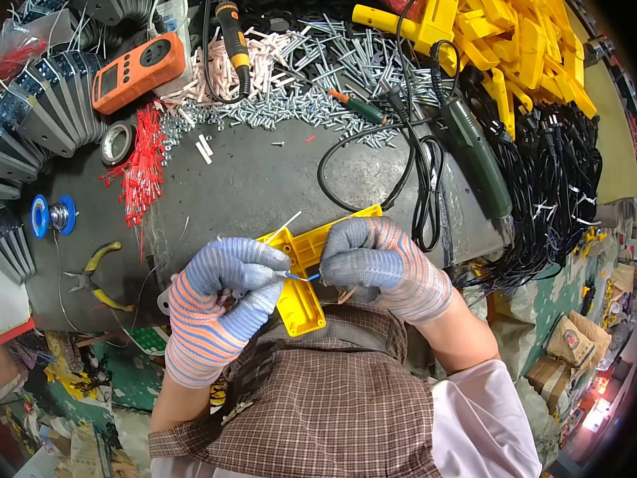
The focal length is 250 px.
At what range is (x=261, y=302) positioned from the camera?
0.156 m

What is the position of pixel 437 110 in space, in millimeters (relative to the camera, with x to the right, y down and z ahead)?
(177, -182, 289)

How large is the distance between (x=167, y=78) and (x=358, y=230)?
273 millimetres

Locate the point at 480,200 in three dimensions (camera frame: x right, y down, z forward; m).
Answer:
(0.253, -0.057, 0.314)

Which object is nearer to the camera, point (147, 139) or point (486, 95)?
point (147, 139)

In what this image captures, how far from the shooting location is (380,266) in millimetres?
157

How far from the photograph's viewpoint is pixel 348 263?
0.521ft

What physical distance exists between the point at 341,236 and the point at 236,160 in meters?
0.159

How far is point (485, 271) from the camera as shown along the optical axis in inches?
18.43

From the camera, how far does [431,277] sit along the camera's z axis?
17.7cm

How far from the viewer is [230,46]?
15.7 cm

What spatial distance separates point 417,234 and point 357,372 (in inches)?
7.09

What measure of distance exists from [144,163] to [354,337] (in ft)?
1.193

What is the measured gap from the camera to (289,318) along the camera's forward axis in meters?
0.270

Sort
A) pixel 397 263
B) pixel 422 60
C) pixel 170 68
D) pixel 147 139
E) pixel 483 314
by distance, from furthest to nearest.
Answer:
pixel 483 314 → pixel 422 60 → pixel 147 139 → pixel 170 68 → pixel 397 263

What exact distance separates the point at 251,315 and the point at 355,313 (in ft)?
0.824

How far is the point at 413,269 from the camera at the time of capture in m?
0.166

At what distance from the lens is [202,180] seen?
253 millimetres

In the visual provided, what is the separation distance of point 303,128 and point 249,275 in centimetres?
19.7

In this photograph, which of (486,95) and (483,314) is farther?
(483,314)

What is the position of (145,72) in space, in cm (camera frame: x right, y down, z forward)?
(-18.1, -18.3, 16.8)

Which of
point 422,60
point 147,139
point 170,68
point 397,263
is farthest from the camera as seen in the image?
point 422,60

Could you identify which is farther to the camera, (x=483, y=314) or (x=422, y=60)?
(x=483, y=314)
